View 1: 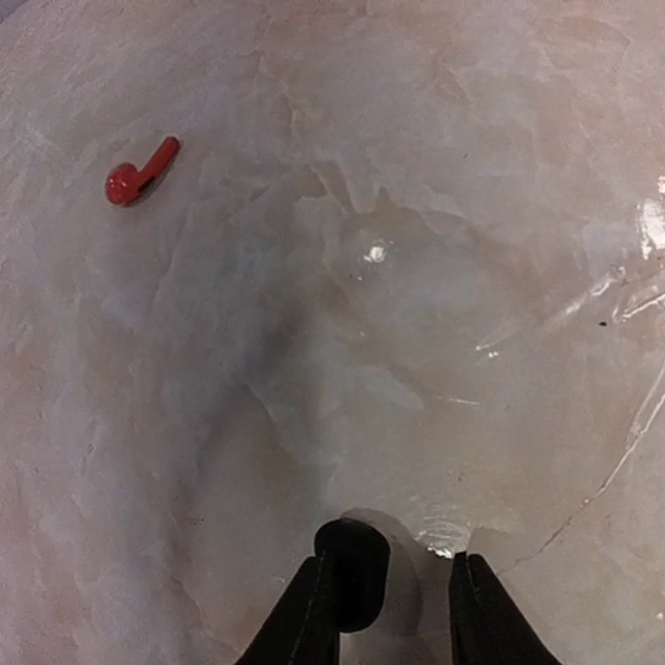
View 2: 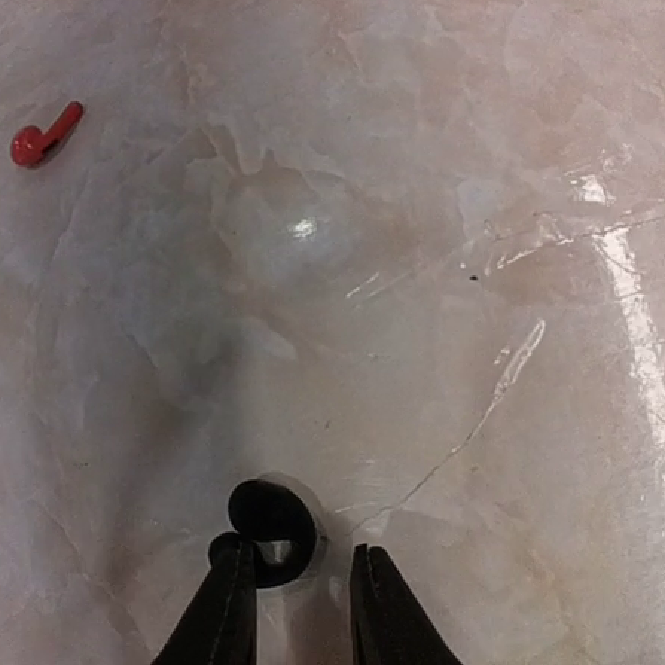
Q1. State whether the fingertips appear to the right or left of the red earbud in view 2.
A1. right

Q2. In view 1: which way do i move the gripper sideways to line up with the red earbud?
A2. left

